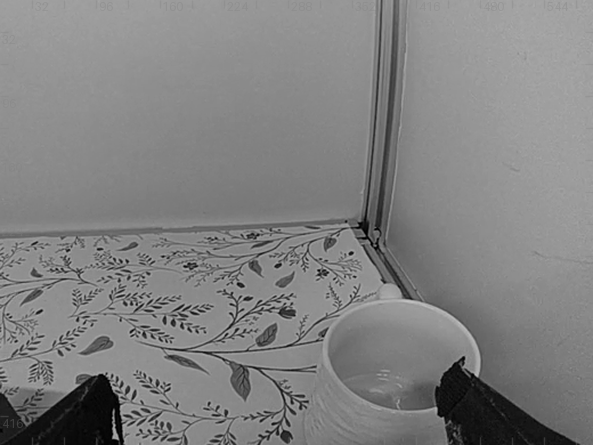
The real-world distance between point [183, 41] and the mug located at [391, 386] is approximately 16.0 in.
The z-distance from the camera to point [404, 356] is 9.8 in.
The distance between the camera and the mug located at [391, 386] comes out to 10.3 in.
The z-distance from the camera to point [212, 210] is 19.9 in.
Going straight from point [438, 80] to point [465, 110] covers 2.3 in.
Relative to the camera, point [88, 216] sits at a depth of 18.7 in.
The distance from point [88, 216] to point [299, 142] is 11.9 in.
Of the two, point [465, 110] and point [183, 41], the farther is point [183, 41].
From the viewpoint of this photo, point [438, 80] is 14.4 in away.
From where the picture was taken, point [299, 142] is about 19.0 in away.
